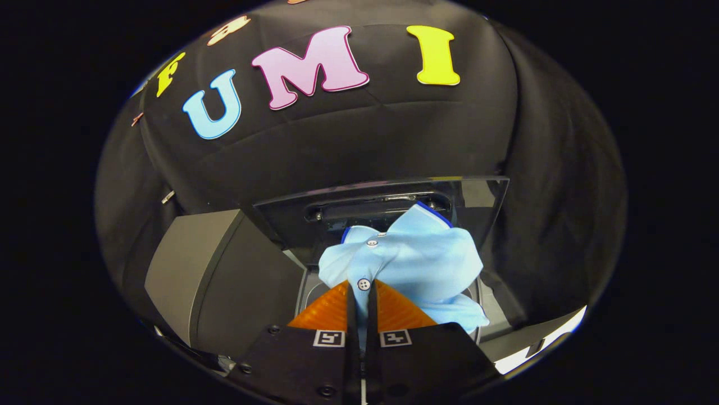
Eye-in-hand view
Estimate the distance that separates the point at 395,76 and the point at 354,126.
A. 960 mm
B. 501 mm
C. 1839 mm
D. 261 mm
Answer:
D
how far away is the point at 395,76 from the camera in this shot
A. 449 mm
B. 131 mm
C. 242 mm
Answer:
A
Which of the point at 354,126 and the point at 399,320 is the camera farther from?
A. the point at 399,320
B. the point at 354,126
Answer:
B
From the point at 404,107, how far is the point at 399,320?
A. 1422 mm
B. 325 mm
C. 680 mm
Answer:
C
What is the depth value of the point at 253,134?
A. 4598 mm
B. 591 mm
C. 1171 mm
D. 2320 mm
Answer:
B
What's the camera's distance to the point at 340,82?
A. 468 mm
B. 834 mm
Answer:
A
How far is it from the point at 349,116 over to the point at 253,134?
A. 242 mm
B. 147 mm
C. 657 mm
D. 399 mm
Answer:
D
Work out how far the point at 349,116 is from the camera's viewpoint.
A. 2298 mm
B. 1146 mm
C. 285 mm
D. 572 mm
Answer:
D
